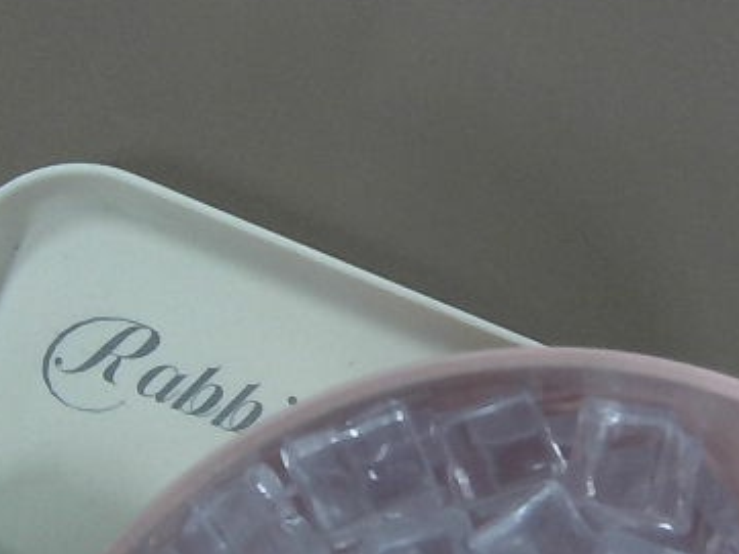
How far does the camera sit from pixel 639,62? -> 0.263 meters
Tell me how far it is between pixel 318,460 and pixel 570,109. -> 0.136 meters
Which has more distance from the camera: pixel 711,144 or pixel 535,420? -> Pixel 711,144
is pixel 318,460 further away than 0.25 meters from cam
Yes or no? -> No
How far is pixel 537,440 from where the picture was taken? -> 0.188 meters
